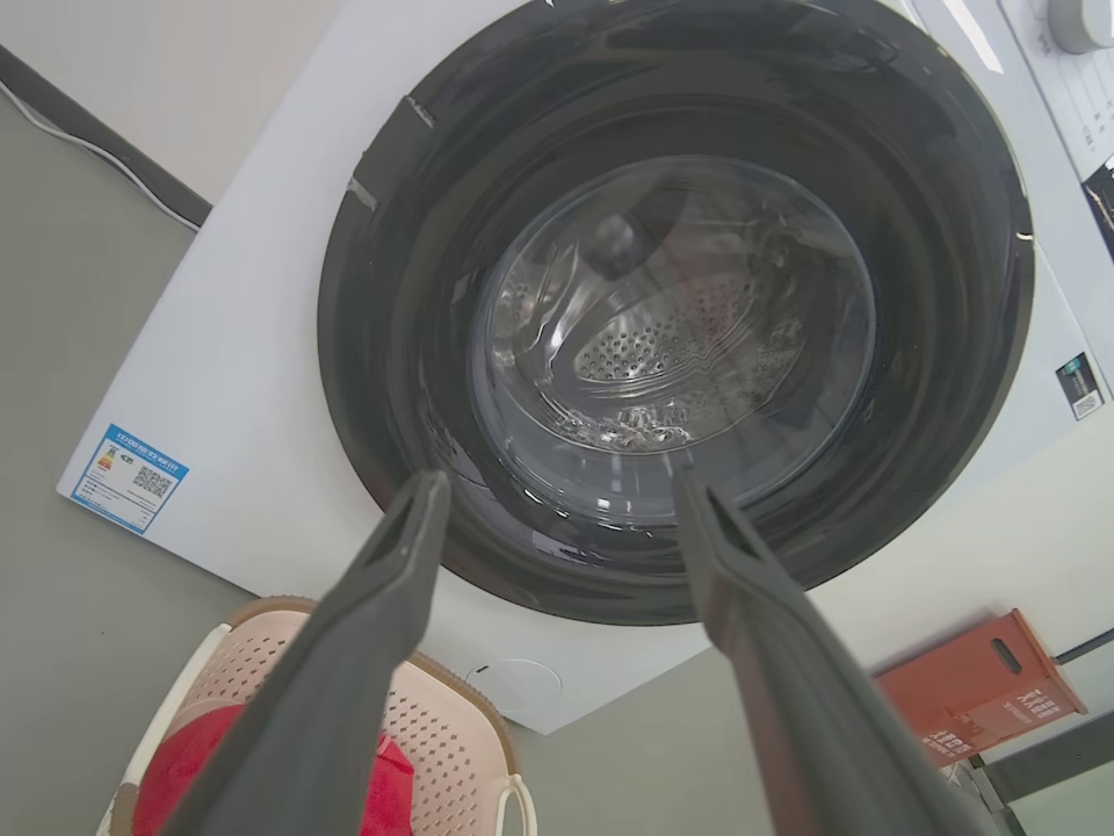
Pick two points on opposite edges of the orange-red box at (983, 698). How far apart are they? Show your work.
Physical span: about 26.0 cm
Endpoints: (951, 637), (1005, 741)
Span in pixels = sqrt((1005 - 951)^2 + (741 - 637)^2) = 117 px
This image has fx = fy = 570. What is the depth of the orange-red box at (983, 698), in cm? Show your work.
Distance = focal length * physical span / span in pixels = 570 * 26.0 / 117 = 126.7 cm
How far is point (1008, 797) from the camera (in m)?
1.62
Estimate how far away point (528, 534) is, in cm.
44.3
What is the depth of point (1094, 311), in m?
0.40
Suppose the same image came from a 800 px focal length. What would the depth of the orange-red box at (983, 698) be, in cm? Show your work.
Distance = focal length * physical span / span in pixels = 800 * 26.0 / 117 = 177.8 cm
